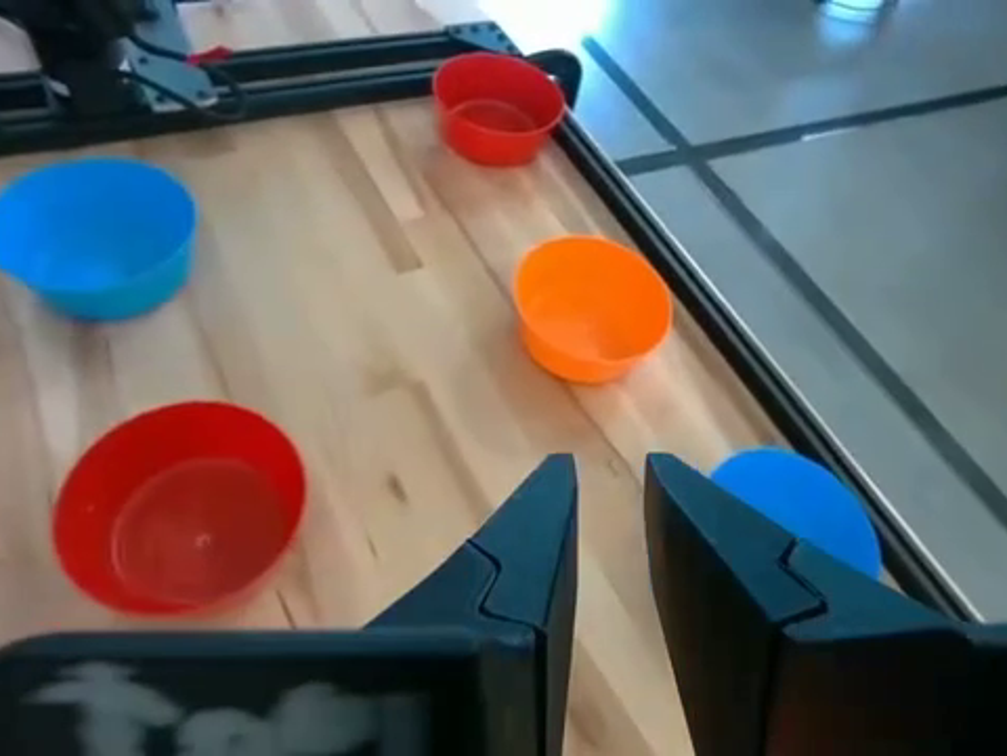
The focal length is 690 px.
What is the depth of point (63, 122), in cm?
51.8
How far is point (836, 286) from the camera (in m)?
1.963
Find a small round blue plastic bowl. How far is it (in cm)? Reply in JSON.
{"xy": [91, 221], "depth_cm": 47.6}
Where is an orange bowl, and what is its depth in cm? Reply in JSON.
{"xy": [590, 290], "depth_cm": 54.5}
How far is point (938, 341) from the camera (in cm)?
193.0
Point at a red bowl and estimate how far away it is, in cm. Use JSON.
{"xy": [179, 502], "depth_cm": 39.3}
